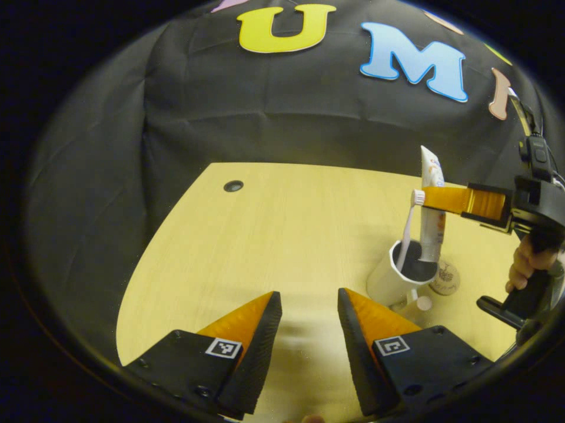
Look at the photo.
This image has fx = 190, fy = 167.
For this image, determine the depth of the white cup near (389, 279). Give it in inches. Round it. Approximately 8 inches.
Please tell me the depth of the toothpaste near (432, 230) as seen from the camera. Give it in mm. Around 185 millimetres.
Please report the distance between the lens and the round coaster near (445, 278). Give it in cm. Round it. I'd estimate 26 centimetres.
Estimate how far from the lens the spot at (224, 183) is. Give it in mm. Maybe 550 millimetres.
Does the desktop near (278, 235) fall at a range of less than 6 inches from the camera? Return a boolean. False
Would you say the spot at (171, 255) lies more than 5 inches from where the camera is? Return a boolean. True
